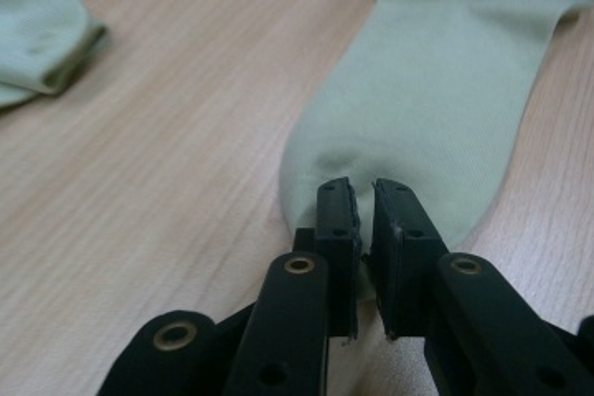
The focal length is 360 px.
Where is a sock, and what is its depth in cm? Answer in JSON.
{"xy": [410, 119], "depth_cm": 13.2}
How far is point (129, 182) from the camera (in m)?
0.127
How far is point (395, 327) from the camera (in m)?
0.078
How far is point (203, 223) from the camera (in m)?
0.119
